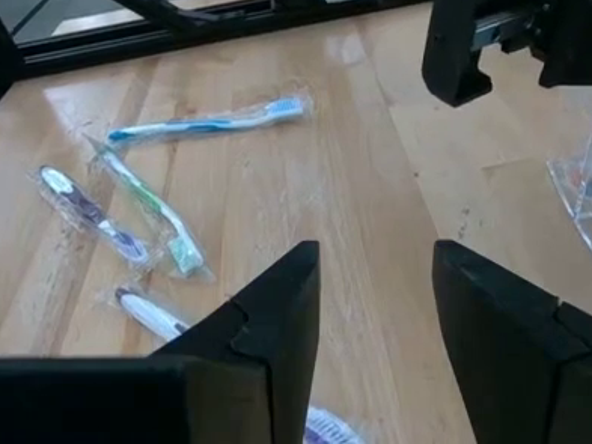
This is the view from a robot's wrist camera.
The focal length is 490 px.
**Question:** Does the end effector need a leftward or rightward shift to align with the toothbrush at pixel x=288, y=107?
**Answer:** left

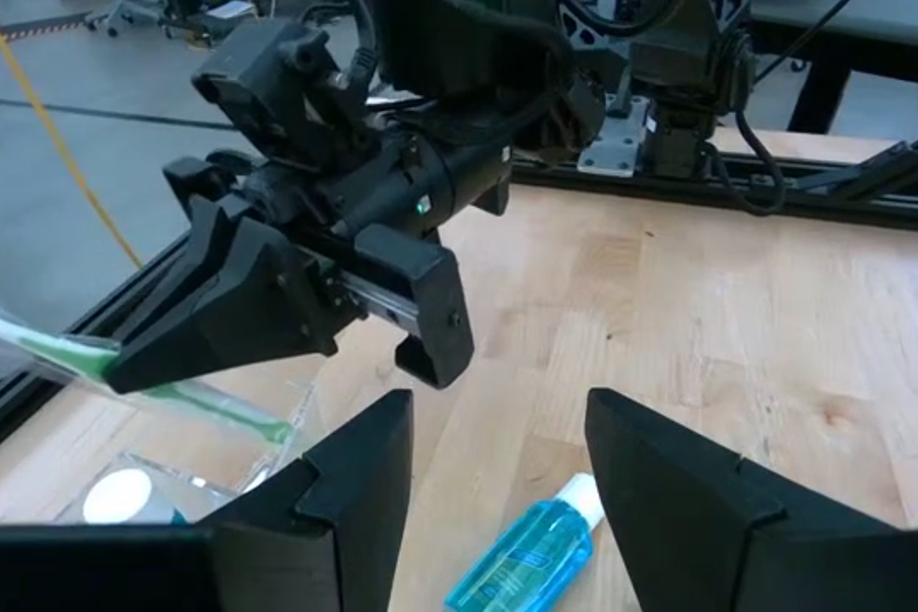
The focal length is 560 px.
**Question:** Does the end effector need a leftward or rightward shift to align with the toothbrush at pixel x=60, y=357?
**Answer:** left

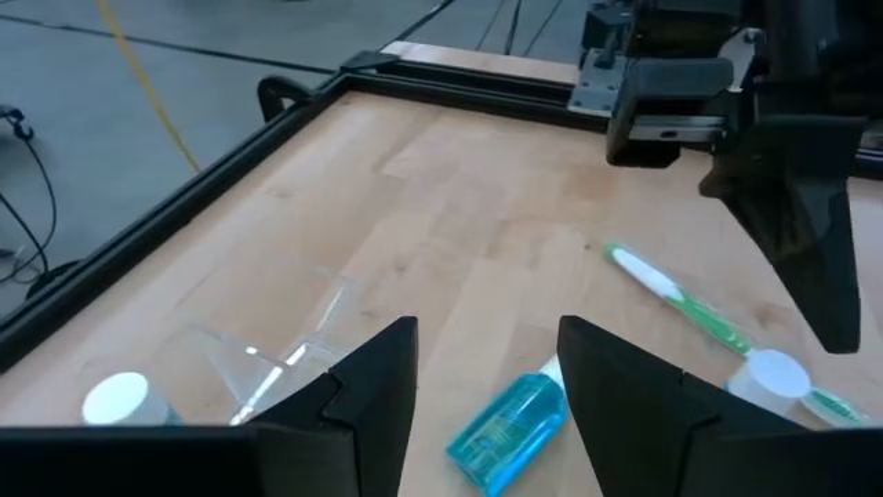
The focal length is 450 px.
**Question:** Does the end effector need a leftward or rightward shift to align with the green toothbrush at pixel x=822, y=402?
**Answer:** right

